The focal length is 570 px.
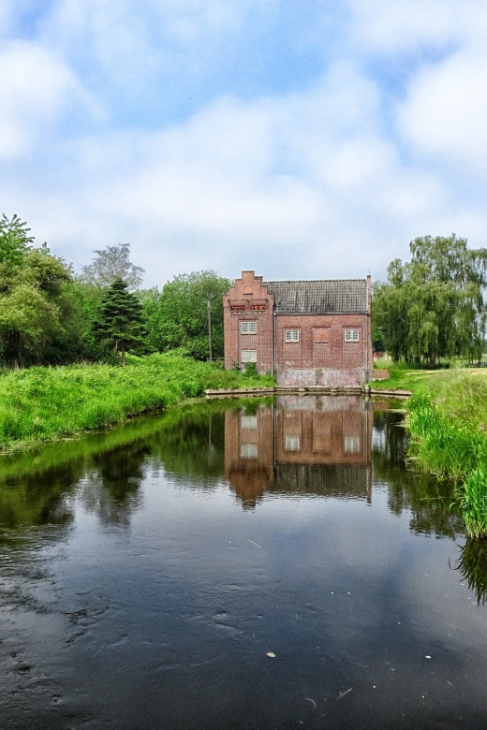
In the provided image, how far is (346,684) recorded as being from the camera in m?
4.95

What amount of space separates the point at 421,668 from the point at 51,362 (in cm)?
3833

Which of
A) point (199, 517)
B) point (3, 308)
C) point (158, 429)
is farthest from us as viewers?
point (3, 308)

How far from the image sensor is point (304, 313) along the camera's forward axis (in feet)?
144

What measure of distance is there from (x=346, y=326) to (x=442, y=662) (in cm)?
3891

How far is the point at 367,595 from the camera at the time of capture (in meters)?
6.67

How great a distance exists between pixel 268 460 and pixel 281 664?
990 centimetres

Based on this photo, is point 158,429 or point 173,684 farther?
point 158,429

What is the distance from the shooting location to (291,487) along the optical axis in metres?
12.2

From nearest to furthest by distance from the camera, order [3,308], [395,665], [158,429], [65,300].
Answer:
1. [395,665]
2. [158,429]
3. [3,308]
4. [65,300]

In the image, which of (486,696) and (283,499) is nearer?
(486,696)

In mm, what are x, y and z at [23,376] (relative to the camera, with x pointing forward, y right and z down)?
(22750, -8818, 470)

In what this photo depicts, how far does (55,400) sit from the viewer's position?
19.3 m

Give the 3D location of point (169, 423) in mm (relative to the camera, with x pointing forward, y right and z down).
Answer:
(22781, -2956, 2354)

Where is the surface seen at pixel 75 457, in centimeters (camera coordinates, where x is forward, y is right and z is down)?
(1482, -440, 241)

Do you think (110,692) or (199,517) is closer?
(110,692)

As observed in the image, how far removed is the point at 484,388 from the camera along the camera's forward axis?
17719 mm

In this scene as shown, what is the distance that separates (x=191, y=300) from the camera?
5803cm

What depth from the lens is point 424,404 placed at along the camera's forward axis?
19.4 metres

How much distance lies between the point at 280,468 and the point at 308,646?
28.3ft

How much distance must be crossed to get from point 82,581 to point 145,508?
10.9ft

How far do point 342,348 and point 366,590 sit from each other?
37.1m

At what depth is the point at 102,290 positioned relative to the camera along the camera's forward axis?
210ft
